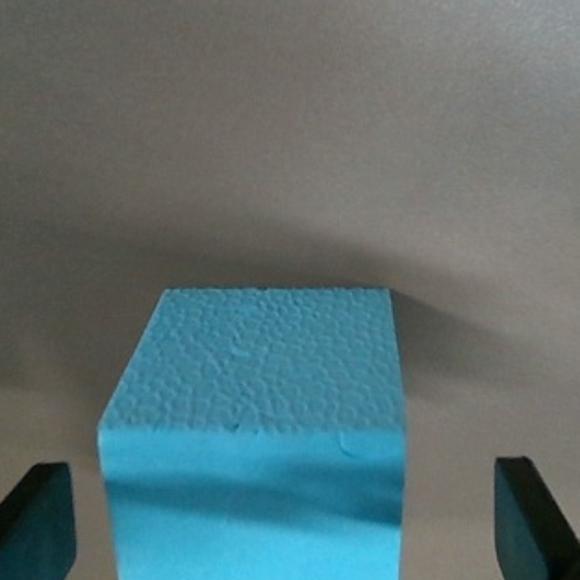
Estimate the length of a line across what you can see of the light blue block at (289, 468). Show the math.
Real size ~ 5.6 cm
Edges: (102, 468), (403, 468)
Size in pixels = 403 - 102 = 301 px
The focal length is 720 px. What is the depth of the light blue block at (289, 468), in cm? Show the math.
Depth = focal length * real size / size in pixels = 720 * 5.6 / 301 = 13.4 cm
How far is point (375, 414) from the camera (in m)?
0.138
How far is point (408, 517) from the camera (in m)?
0.215
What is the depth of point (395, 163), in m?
0.175
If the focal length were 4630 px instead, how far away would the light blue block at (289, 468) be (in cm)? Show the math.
Depth = focal length * real size / size in pixels = 4630 * 5.6 / 301 = 86.1 cm
